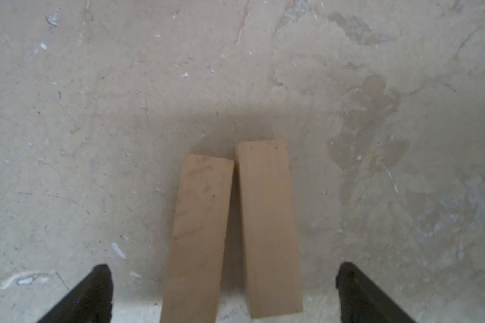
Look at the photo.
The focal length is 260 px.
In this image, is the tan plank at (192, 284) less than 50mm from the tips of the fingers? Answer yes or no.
Yes.
